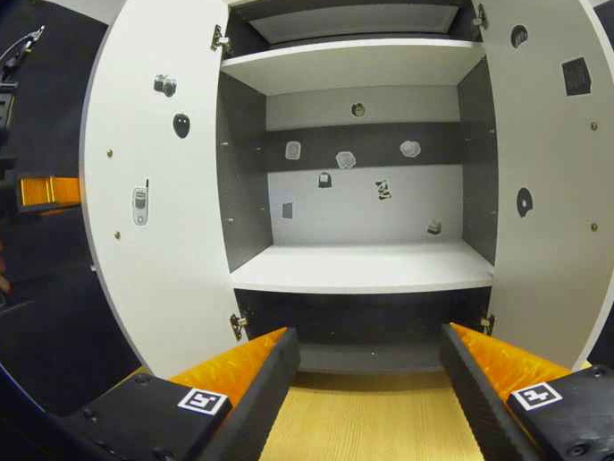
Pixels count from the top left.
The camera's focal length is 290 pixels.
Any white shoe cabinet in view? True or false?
true
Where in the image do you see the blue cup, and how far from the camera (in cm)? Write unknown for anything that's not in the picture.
unknown
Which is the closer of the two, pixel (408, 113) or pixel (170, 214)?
pixel (170, 214)
